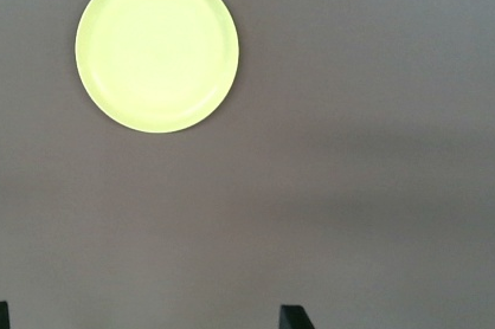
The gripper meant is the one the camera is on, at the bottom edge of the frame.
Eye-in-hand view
fingertips to the yellow plate at [155, 49] along approach axis: 38.5 cm.
